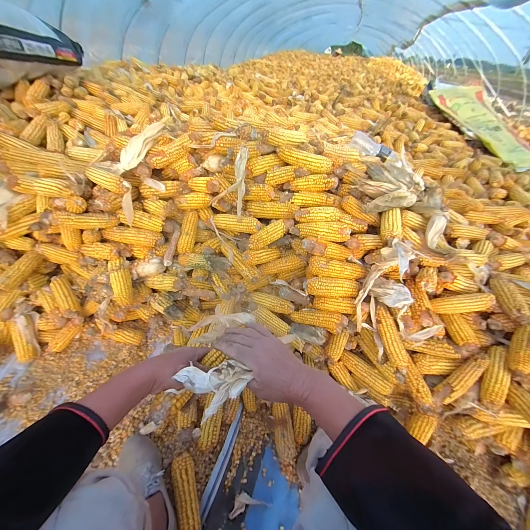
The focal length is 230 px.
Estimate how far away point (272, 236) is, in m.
0.685
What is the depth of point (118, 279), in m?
0.680
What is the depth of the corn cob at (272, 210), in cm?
75.1
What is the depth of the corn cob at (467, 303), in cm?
65.4
